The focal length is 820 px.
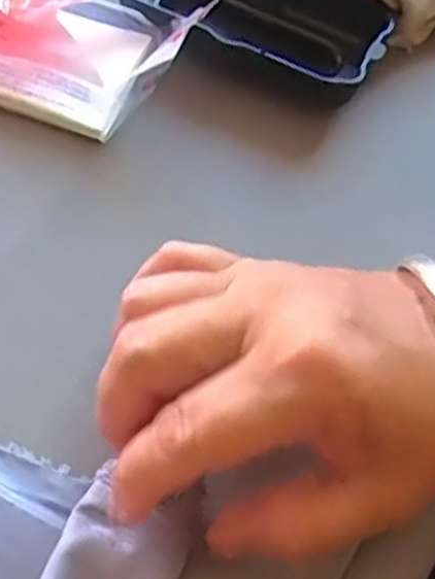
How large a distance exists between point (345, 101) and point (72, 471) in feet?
0.619

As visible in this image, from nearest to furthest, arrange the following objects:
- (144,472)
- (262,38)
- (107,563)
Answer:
(144,472) → (107,563) → (262,38)

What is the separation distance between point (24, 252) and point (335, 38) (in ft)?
0.544

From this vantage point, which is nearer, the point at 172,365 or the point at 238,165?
the point at 172,365

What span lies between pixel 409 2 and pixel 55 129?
158mm

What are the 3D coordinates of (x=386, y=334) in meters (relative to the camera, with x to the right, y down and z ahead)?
(0.044, 0.012, 0.220)

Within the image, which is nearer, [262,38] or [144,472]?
[144,472]

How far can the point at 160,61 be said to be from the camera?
322 mm

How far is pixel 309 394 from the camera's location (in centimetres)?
20.5

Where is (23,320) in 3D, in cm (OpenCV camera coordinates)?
(-6.9, 1.1, 28.8)

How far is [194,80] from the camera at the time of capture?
1.135ft

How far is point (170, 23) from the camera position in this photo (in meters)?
0.333

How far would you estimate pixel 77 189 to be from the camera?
316 millimetres

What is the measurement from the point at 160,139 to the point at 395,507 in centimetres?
17.4

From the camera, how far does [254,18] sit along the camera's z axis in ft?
1.193

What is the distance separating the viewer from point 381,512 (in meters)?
0.228

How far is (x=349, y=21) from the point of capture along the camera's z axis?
0.355 m

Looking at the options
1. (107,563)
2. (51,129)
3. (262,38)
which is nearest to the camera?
(107,563)

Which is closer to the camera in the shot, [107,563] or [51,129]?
[107,563]

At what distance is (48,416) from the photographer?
10.72 inches

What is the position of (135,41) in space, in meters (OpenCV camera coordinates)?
(-0.034, -0.104, 0.341)

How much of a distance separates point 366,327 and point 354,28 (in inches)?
7.26
